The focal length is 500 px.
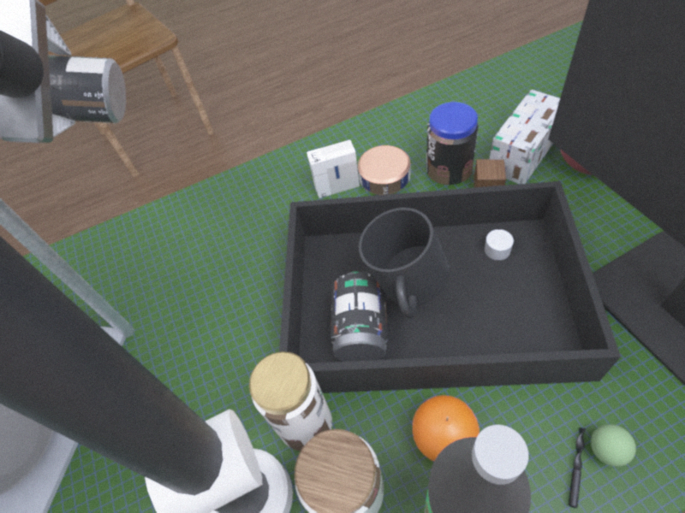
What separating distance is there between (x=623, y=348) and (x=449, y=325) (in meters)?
0.213

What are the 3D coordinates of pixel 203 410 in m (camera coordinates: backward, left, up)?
(-0.636, 0.178, -0.198)

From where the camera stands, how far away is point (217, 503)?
1.359 feet

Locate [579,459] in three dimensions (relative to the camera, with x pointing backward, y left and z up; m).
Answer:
(-0.549, -0.261, -0.225)

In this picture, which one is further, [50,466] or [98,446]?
[50,466]

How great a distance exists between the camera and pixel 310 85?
2.370 meters

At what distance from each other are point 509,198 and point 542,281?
0.124m

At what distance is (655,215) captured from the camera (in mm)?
608

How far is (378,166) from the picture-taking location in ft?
2.618

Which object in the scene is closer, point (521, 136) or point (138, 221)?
point (521, 136)

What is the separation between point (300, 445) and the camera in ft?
1.851

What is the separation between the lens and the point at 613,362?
0.551 metres

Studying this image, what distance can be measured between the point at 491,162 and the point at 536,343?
289 mm

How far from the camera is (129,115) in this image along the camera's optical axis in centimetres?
239.9

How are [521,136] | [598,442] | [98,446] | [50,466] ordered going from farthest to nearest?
[521,136]
[50,466]
[598,442]
[98,446]

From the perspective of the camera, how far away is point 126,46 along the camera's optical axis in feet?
6.202

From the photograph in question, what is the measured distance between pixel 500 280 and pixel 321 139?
41.2 centimetres

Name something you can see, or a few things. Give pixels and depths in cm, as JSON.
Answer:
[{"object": "cap", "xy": [498, 244], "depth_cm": 69.5}, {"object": "jar", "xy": [451, 143], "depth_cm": 72.6}, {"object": "box", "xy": [334, 168], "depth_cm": 77.7}]
